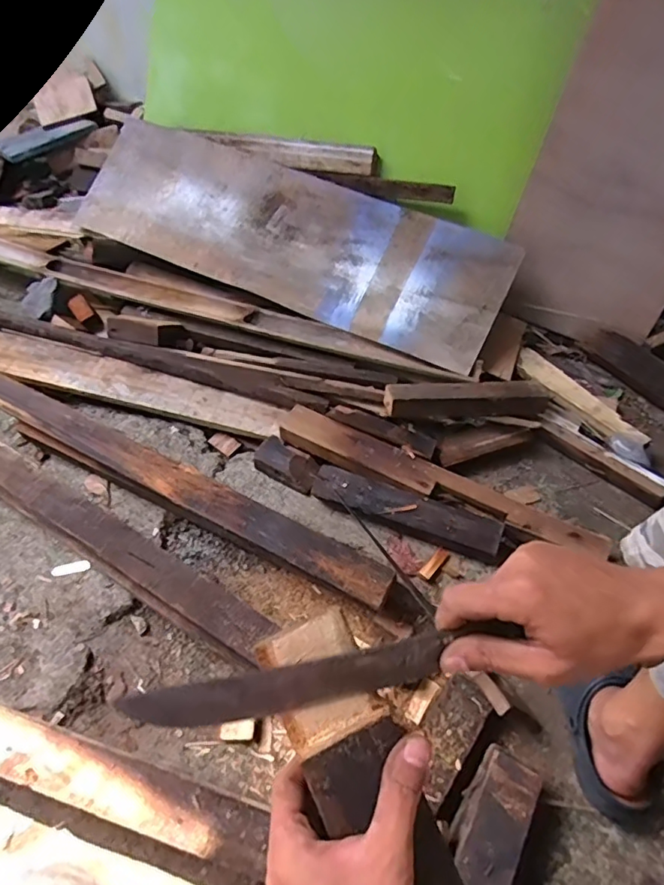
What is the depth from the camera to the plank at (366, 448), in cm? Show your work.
Opposite edges: (280, 418), (433, 487)
Actual size across the line of sight ≈ 28.9 cm
Size in the image = sqrt((433 - 280)^2 + (487 - 418)^2) = 168 px
Focal length ≈ 540 px
Distance = focal length * actual size / size in the image = 540 * 28.9 / 168 = 92.9 cm
